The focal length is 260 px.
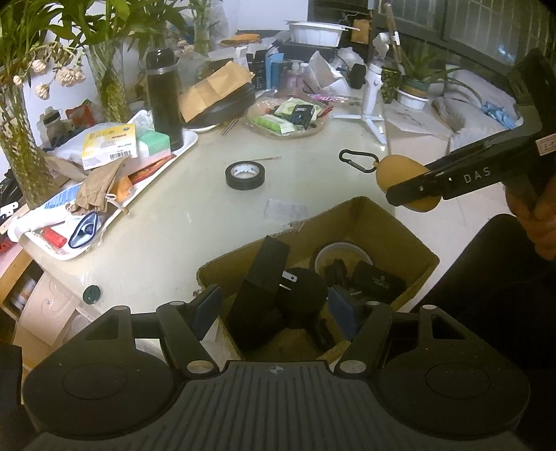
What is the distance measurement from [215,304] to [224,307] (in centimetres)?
16.6

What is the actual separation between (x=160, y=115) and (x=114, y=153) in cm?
15.3

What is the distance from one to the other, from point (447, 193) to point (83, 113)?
0.982 meters

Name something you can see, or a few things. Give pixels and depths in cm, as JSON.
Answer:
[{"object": "black adapter box", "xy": [262, 291], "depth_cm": 19.2}, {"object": "white tripod", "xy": [370, 94], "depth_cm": 61.2}, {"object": "cardboard box", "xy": [374, 215], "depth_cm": 31.9}, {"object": "white tray", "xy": [181, 151], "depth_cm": 51.9}, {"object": "black flask", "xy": [164, 99], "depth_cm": 45.8}, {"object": "case", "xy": [400, 170], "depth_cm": 21.6}]

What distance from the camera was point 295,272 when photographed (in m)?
0.276

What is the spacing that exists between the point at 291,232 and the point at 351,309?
188 mm

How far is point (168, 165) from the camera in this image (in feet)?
1.570

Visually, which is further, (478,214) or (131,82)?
(478,214)

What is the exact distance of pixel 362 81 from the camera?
1.031m

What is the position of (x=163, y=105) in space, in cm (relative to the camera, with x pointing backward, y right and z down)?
(-46.6, -23.8, -26.9)

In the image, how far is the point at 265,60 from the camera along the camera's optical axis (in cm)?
76.6

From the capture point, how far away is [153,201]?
0.425 metres

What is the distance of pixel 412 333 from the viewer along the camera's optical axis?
8.0 centimetres

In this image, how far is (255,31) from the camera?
1199 millimetres

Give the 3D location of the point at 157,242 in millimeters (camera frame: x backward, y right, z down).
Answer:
(-360, -177, 17)

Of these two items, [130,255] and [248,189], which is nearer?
[130,255]

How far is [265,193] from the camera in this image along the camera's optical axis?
0.446 m

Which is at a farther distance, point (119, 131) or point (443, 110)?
point (443, 110)
